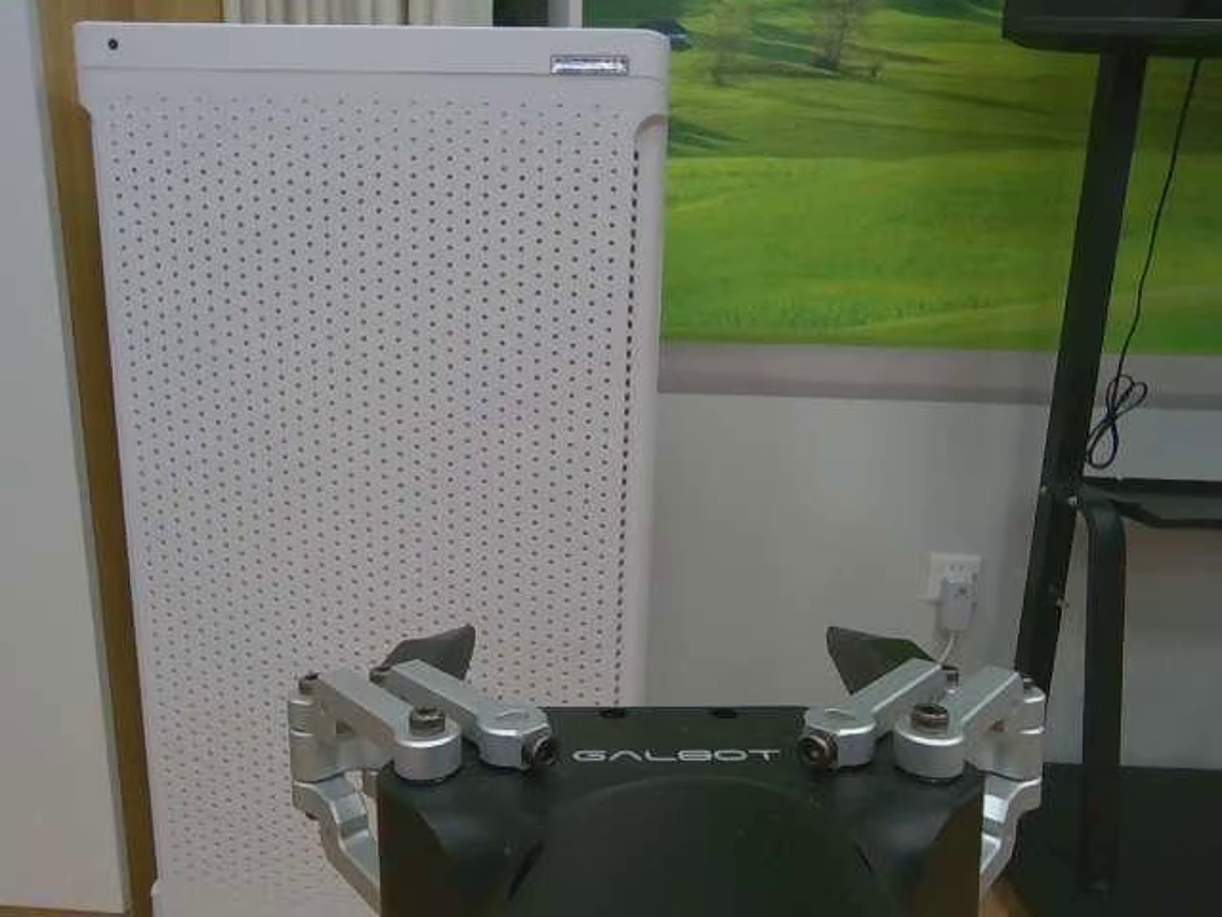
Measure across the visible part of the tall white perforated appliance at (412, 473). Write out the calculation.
Actual span ≈ 54.2 cm
Edges: (122, 469), (649, 477)
Span in pixels = sqrt((649 - 122)^2 + (477 - 469)^2) = 527 px
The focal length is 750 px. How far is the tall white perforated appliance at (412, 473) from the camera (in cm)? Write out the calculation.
Distance from the camera = focal length * actual span / span in pixels = 750 * 54.2 / 527 = 77.1 cm
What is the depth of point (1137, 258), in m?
1.16
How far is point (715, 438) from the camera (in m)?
1.26
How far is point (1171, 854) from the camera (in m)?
1.06
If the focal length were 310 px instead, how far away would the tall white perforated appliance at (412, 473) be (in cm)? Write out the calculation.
Distance from the camera = focal length * actual span / span in pixels = 310 * 54.2 / 527 = 31.9 cm
